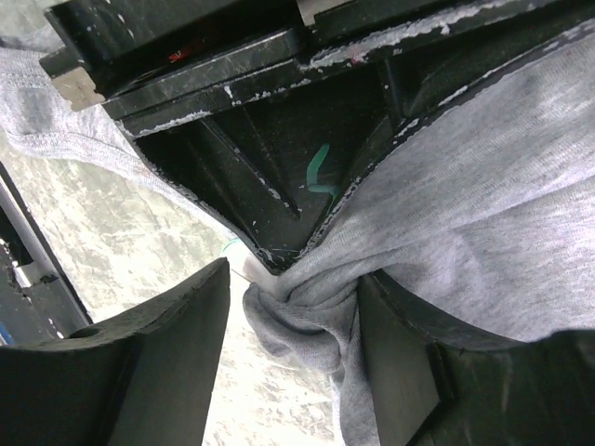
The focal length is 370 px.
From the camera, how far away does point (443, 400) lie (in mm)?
56

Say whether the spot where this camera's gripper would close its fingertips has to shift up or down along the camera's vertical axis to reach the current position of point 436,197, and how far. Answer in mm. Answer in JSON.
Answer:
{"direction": "up", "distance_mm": 26}

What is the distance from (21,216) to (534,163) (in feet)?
0.89

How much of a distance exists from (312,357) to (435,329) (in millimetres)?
73

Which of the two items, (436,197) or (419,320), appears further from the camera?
(436,197)

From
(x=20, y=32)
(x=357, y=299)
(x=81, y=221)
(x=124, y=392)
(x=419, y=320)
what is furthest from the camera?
(x=81, y=221)

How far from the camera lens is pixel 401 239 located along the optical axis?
11.5 cm

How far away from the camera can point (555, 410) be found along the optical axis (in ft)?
0.12

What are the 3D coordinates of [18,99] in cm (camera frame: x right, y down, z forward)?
(-13.5, -5.7, 17.1)

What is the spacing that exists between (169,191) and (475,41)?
0.14 metres

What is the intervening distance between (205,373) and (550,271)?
121mm

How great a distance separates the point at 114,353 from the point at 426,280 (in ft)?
0.33

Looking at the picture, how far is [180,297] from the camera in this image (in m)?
0.10

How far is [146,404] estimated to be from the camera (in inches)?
2.84

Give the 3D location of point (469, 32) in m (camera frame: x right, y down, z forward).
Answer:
(0.030, -0.034, 0.066)

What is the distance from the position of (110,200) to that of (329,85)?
0.15m

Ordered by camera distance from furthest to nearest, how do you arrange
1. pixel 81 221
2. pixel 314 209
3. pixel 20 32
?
pixel 81 221
pixel 20 32
pixel 314 209

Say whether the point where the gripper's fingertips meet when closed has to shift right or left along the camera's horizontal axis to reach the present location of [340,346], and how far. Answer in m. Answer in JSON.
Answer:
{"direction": "right", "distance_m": 0.019}

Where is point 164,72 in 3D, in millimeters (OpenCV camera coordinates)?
(-29, -31, 75)

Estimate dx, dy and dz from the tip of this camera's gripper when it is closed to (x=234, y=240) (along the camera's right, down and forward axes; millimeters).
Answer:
(-27, -10, 21)

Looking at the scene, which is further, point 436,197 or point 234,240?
point 234,240

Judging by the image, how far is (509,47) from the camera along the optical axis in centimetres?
6.1

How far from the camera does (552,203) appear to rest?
0.11 meters

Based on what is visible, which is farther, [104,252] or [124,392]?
[104,252]

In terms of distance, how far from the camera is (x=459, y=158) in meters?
0.12

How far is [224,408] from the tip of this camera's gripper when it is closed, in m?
0.13

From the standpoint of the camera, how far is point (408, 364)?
0.241 ft
